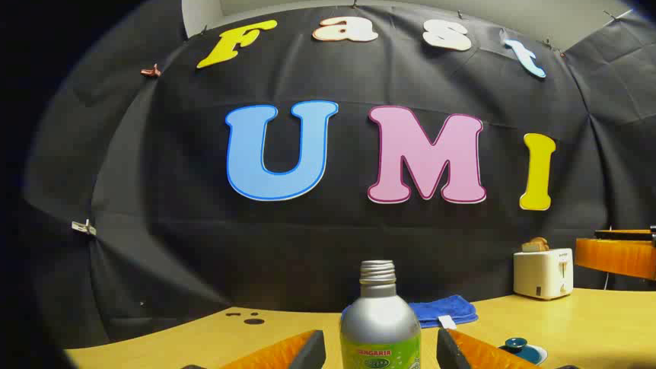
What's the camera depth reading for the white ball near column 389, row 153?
Not in frame.
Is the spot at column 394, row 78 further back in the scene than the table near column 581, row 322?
Yep.
